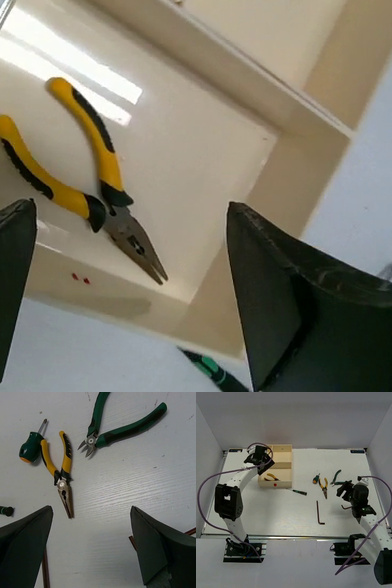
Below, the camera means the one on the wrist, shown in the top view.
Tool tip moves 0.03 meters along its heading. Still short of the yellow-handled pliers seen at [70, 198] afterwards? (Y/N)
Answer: Y.
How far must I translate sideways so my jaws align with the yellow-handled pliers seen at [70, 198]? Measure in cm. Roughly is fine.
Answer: left 4
